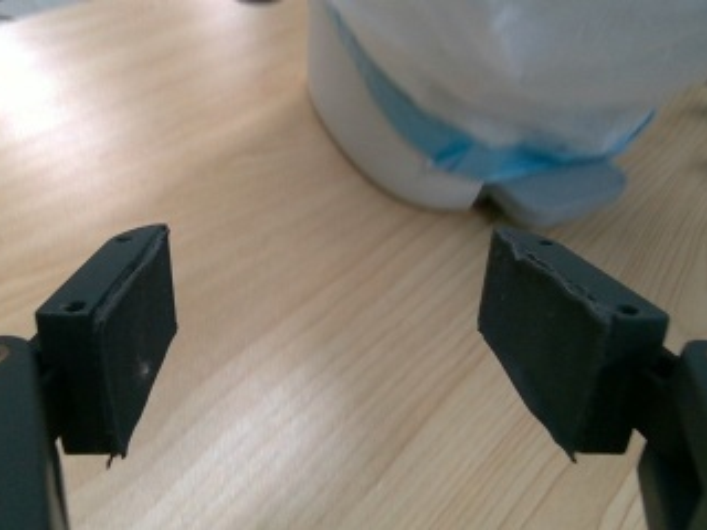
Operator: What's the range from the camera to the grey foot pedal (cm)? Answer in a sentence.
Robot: The depth is 23.8 cm.
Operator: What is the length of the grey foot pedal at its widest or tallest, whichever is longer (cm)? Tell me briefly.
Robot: 6.6 cm.
